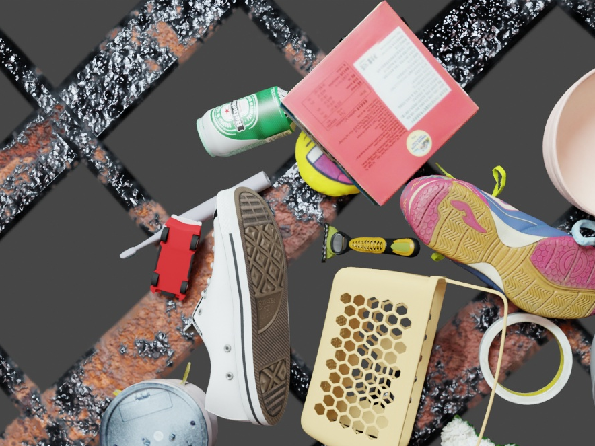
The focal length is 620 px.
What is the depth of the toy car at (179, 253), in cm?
67.3
